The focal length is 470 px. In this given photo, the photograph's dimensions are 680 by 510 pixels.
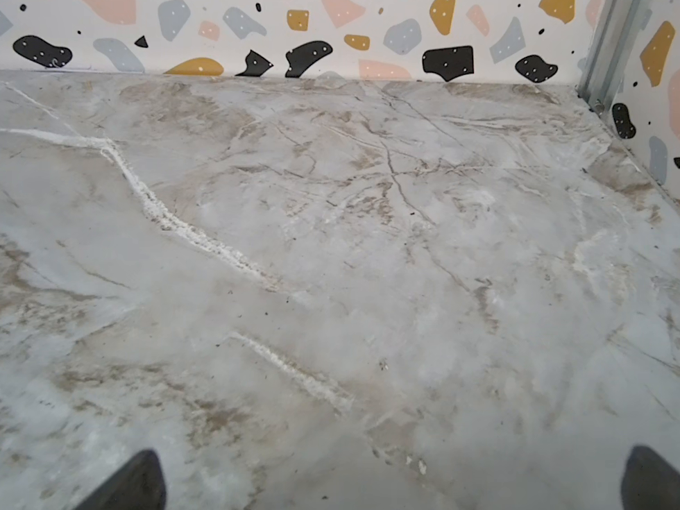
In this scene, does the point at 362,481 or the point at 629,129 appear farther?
the point at 629,129

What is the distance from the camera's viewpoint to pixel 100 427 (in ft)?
0.694

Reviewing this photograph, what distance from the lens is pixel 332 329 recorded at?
242 mm

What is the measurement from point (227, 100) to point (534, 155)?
10.40 inches

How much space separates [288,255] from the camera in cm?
27.9

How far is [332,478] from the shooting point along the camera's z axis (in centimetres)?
19.4

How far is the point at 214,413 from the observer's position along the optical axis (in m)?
0.214

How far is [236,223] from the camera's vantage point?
0.977ft

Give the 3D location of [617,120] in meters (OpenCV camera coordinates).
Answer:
(0.305, -0.138, 0.466)

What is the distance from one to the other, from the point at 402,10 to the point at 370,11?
3.2 cm

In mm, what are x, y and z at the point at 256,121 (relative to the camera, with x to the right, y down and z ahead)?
(-66, -104, 386)

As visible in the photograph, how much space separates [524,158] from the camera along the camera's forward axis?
0.355 metres

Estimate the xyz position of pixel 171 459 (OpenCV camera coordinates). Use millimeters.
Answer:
(-64, 74, 202)

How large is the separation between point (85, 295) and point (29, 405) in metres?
0.057

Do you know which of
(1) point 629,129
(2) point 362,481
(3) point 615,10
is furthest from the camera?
(1) point 629,129

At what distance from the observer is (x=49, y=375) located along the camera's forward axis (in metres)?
0.228

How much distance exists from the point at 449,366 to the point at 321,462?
0.235 ft

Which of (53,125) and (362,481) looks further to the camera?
(53,125)

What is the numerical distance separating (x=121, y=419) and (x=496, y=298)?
0.186 metres

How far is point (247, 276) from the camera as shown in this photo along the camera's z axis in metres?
0.267

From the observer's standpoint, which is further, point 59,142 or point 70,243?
point 59,142

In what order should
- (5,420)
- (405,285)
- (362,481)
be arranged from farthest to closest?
(405,285), (5,420), (362,481)

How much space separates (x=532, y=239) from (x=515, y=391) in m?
0.109
